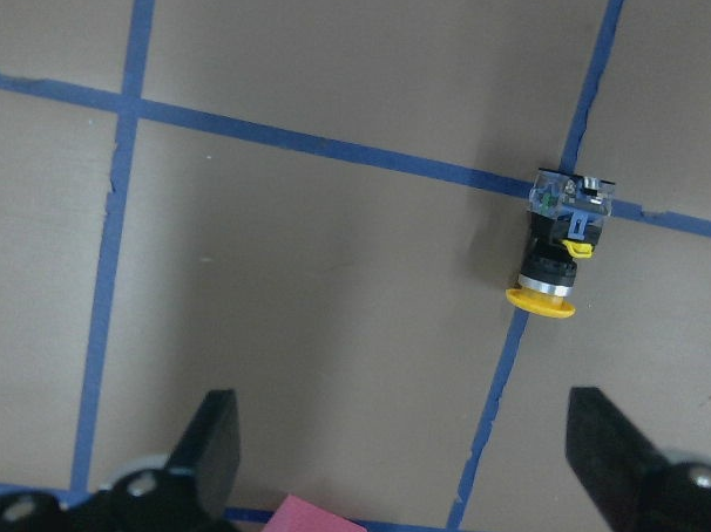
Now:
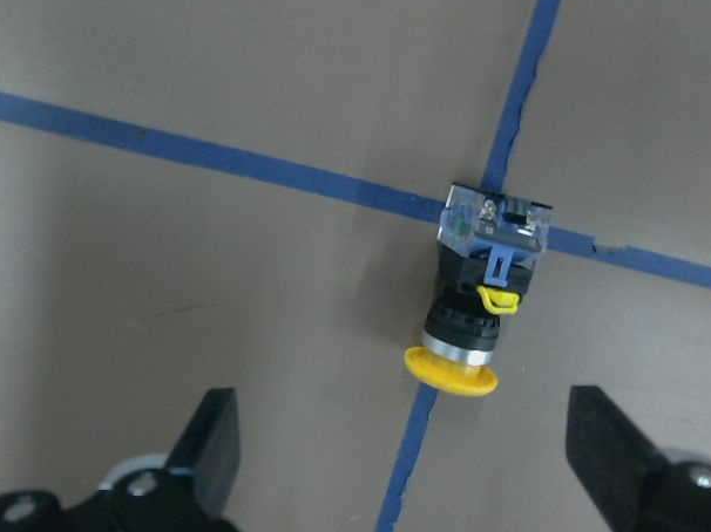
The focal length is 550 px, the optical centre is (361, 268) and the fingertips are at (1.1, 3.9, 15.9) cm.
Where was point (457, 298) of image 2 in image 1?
[548, 249]
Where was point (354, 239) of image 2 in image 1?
[467, 212]
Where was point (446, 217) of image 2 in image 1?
[534, 193]
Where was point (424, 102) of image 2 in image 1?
[517, 113]
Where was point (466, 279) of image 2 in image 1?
[555, 235]
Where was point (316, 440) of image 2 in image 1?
[438, 358]
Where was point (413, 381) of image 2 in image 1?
[510, 313]
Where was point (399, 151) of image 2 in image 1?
[500, 148]
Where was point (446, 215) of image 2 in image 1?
[534, 192]
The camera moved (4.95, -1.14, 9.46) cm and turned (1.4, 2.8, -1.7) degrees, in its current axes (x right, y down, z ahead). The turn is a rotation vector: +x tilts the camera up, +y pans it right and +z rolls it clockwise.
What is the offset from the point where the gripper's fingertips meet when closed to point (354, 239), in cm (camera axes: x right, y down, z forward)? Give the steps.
In image 1: (467, 212)
Lens distortion: small
Corrected for the turn = (467, 212) rotated by (-1.4, -2.8, 1.7) degrees = (441, 229)
Disparity in x = 441 − 354 = 87 px
Pixels from centre = 441 − 361 = 80 px
Depth = (focal length × move right − pixels from centre × move ahead) / disparity = (550 × 4.95 − 80 × 9.46) / 87 = (2722.5 − 756.8) / 87 = 1965.7 / 87 = 22.6 cm
Right of the camera = (x − centre x) × depth / focal length = (354 − 361) × 22.6 / 550 = -0.3 cm
Down from the camera = (y − centre y) × depth / focal length = (239 − 268) × 22.6 / 550 = -1.2 cm
Offset = (right, down, depth) − fingertips = (-0.3, -1.2, 22.6) − (1.1, 3.9, 15.9) = (-1.4, -5.1, 6.7) cm
Between the fingers? no
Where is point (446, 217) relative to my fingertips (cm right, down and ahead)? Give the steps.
In image 1: (534, 193)
Lens distortion: small
Corrected for the turn = (534, 193) rotated by (-1.4, -2.8, 1.7) degrees = (506, 212)
Disparity in x = 506 − 446 = 60 px
Pixels from centre = 506 − 361 = 145 px
Depth = (focal length × move right − pixels from centre × move ahead) / disparity = (550 × 4.95 − 145 × 9.46) / 60 = (2722.5 − 1371.7) / 60 = 1350.8 / 60 = 22.5 cm
Right of the camera = (x − centre x) × depth / focal length = (446 − 361) × 22.5 / 550 = 3.5 cm
Down from the camera = (y − centre y) × depth / focal length = (217 − 268) × 22.5 / 550 = -2.1 cm
Offset = (right, down, depth) − fingertips = (3.5, -2.1, 22.5) − (1.1, 3.9, 15.9) = (2.4, -6.0, 6.6) cm
Between the fingers? no
